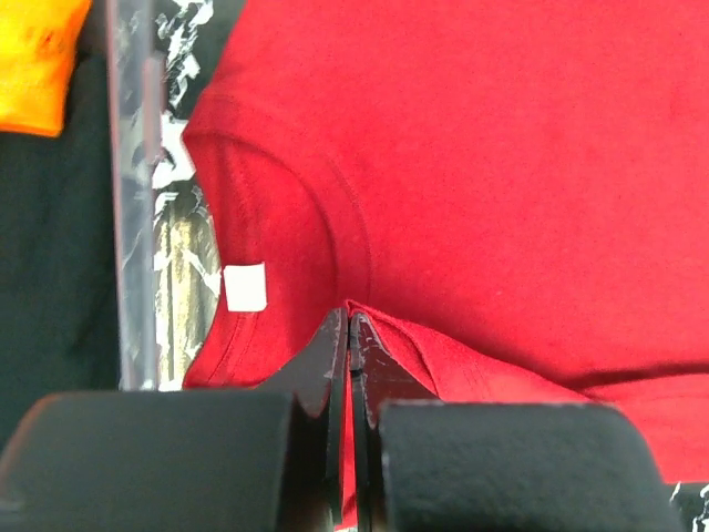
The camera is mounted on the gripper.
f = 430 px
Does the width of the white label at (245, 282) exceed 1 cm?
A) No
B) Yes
B) Yes
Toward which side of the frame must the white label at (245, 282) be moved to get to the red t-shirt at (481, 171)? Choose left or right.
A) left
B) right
B) right
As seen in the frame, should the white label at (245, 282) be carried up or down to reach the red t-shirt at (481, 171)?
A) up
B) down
A) up
